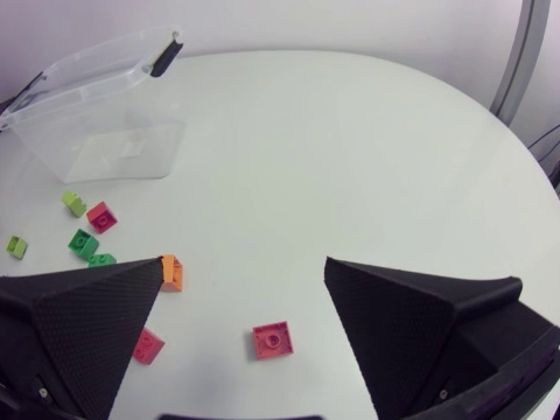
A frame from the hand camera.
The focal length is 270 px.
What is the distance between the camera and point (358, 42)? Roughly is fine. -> Approx. 59 centimeters
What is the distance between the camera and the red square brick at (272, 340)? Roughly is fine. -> Approx. 22 centimeters
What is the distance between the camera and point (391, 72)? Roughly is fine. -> Approx. 54 centimeters
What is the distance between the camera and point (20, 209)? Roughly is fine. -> Approx. 33 centimeters
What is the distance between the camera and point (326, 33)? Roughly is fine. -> Approx. 58 centimeters
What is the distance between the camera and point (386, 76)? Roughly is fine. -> Approx. 53 centimeters
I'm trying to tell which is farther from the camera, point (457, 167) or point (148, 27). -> Point (148, 27)
